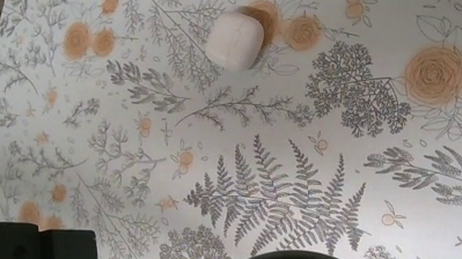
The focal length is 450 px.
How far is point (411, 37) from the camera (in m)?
0.316
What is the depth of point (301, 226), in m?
0.349
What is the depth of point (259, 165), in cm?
36.9
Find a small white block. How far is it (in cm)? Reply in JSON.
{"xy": [236, 36], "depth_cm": 35.9}
